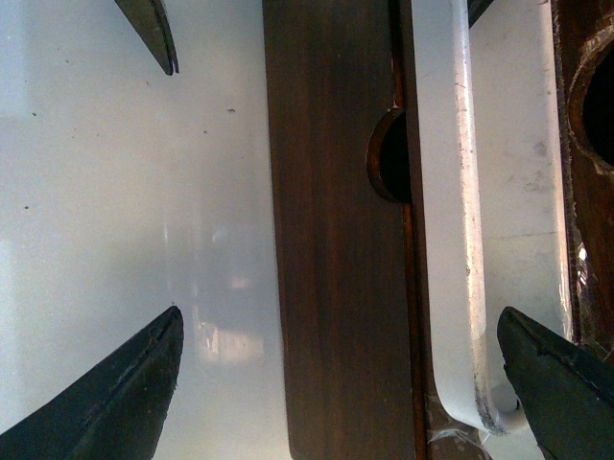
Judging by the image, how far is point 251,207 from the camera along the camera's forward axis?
247 mm

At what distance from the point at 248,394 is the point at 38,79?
0.209m

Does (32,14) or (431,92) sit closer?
(431,92)

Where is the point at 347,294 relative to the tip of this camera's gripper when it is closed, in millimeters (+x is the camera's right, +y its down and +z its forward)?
(11, 6, 82)

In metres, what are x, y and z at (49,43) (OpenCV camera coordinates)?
(-0.129, -0.096, 0.190)

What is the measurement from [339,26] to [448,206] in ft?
0.402

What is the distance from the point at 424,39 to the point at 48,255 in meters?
0.190

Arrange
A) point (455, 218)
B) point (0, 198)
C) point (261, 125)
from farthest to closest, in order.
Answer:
point (261, 125) > point (0, 198) > point (455, 218)

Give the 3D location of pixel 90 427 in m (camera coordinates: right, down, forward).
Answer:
(-0.036, 0.033, 0.063)

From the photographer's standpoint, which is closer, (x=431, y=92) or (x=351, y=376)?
(x=431, y=92)

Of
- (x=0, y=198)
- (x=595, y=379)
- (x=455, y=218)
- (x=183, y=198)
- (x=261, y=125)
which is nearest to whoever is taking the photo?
(x=595, y=379)

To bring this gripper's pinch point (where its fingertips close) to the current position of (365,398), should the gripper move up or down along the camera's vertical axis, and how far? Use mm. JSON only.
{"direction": "down", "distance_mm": 53}

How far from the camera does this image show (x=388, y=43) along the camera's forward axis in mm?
151

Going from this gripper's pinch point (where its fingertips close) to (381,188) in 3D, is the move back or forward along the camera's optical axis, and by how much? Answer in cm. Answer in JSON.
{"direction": "forward", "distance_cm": 6.0}

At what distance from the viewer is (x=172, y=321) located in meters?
0.092

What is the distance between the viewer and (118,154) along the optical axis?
0.673ft

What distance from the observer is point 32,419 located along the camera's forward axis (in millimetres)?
64

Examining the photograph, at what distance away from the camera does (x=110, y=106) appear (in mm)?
204

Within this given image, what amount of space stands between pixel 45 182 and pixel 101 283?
0.186 feet

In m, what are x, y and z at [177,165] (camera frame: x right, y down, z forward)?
(-0.076, -0.040, 0.222)

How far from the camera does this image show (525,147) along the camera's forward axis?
0.109 meters

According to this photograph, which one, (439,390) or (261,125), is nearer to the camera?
(439,390)

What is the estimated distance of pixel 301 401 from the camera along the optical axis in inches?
8.99

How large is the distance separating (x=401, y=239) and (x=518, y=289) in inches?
1.87

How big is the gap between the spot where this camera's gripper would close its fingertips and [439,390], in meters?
0.035

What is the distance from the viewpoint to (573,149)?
10.3 centimetres

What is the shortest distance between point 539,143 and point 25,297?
219mm
